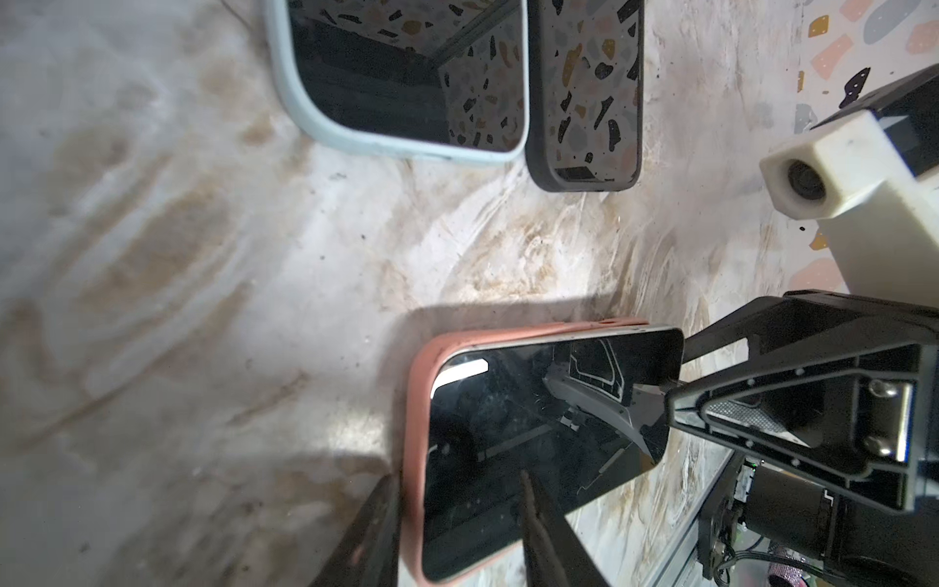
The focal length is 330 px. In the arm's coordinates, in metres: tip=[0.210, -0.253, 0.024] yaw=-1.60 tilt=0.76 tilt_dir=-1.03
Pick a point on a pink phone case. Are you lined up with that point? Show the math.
Pink phone case: at (413, 432)
Spot straight below the gripper: (446, 489)
Error right in the image ~ -0.009 m
Error up in the image ~ 0.018 m
Image right, in the arm's axes = (cos(yaw), sin(yaw)) = (cos(-1.60), sin(-1.60)) = (-0.029, -1.000)
Image up, in the arm's axes = (-sin(yaw), cos(yaw)) = (1.000, -0.029)
Move = error right * image right + error up * image up = -0.009 * (-0.029, -1.000) + 0.018 * (1.000, -0.029) = (0.018, 0.008) m
Goal = tip + move = (0.210, -0.253) + (0.018, 0.008) = (0.228, -0.245) m
Distance to move = sqrt(0.018**2 + 0.008**2) = 0.01970 m
Lined up (within 0.02 m)? 0.01970 < 0.02, so yes
